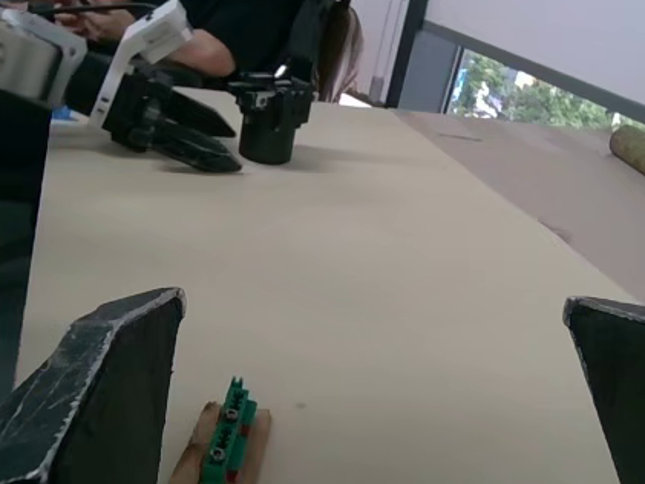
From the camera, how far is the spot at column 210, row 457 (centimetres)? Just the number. 21.1
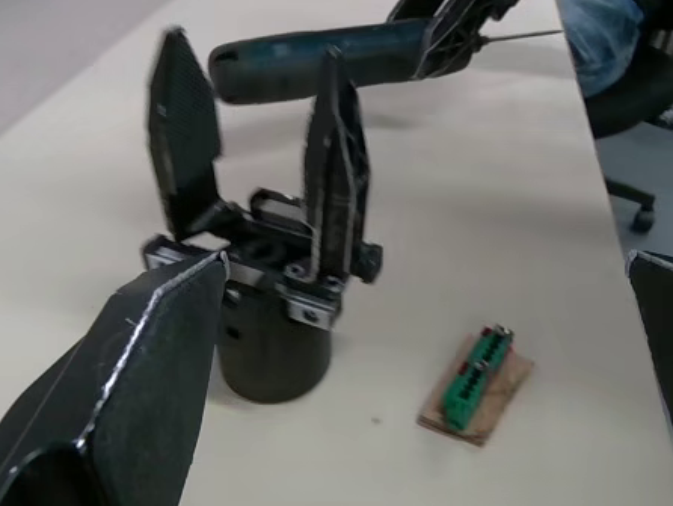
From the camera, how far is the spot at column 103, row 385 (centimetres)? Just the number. 6.5
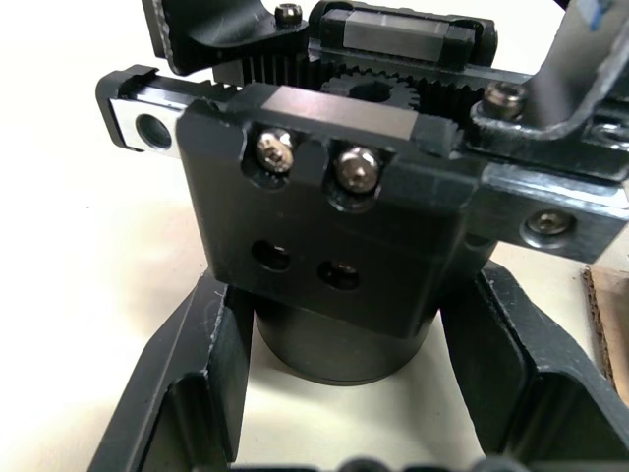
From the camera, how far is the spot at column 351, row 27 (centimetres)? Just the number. 7.2
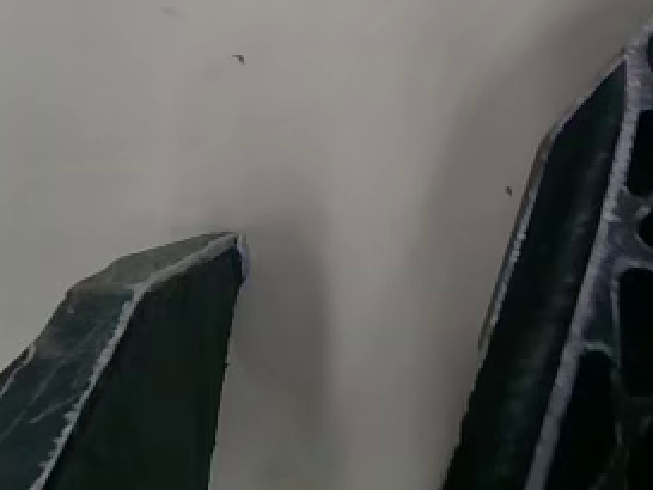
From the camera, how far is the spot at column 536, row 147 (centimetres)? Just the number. 10.2
